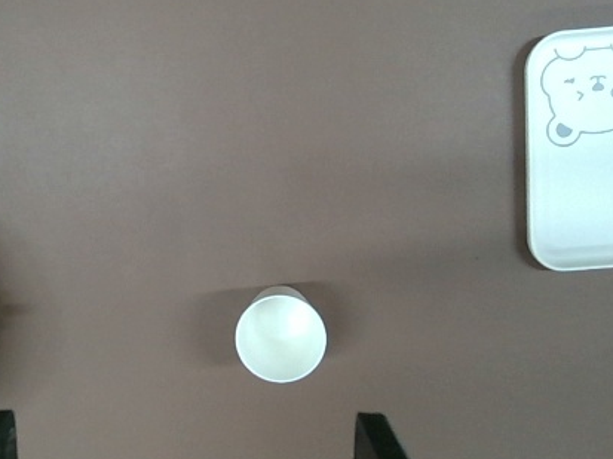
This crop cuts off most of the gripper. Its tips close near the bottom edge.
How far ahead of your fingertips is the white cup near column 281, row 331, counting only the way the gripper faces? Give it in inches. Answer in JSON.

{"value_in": 13.6}

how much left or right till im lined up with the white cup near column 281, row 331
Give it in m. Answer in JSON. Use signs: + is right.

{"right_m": 0.063}

